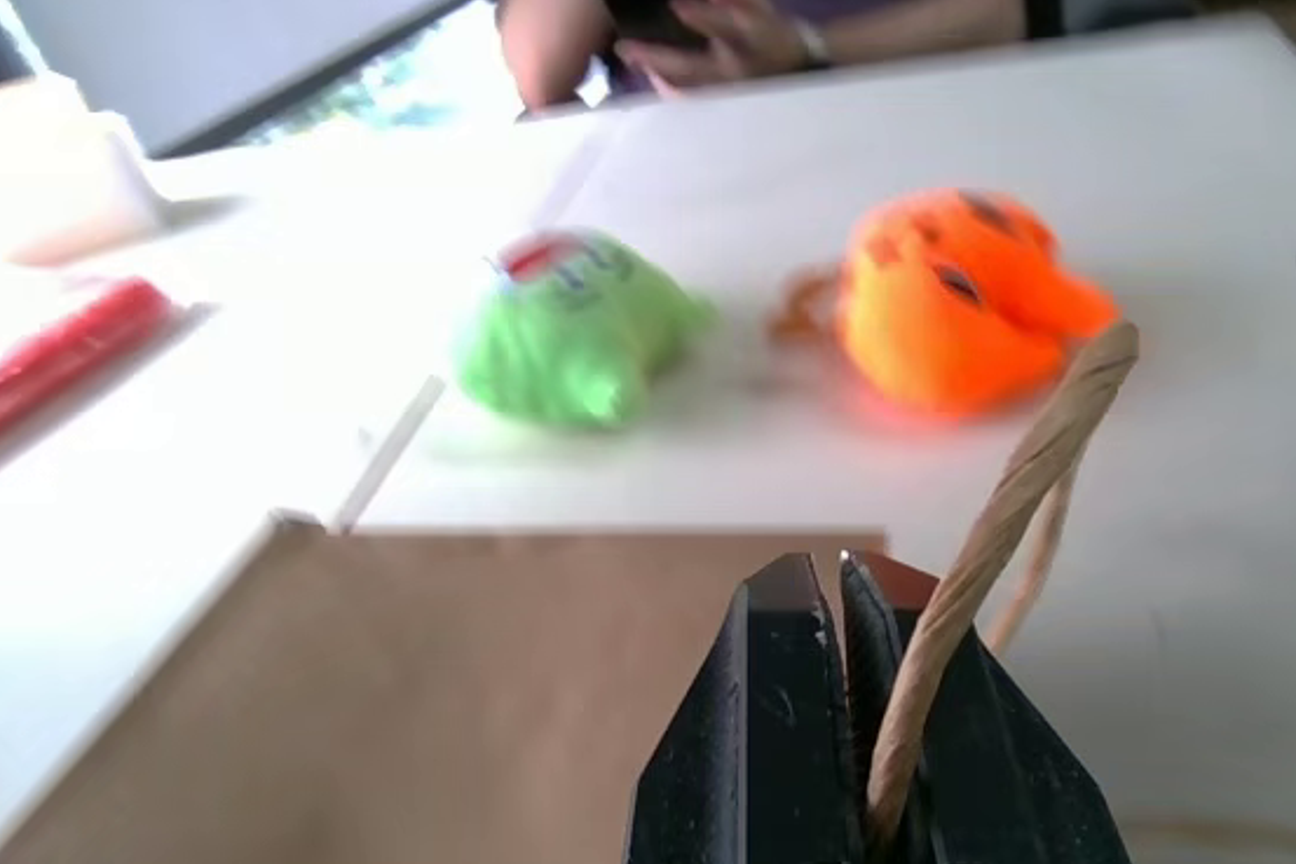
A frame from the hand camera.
Query: Is the list [the orange plush toy @ <959, 314>, the green plush toy @ <563, 347>] already sorted by image x from smallest to largest, with x growing rightward? Answer in JSON.
Result: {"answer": "no"}
Query: Which way, right or left, is the wrong direction to pan the camera to centre the orange plush toy @ <959, 314>? Answer in JSON.
Result: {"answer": "left"}
